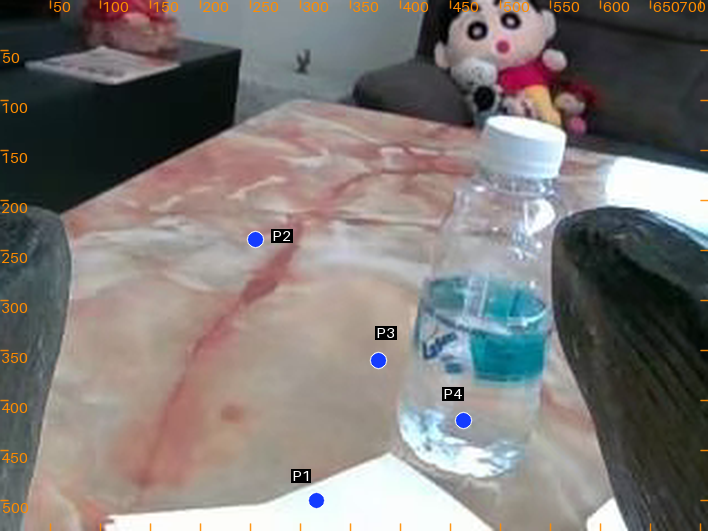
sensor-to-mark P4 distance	350 millimeters
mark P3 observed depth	439 millimeters
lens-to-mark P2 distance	556 millimeters
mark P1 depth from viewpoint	314 millimeters
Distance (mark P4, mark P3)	94 millimeters
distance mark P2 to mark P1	264 millimeters
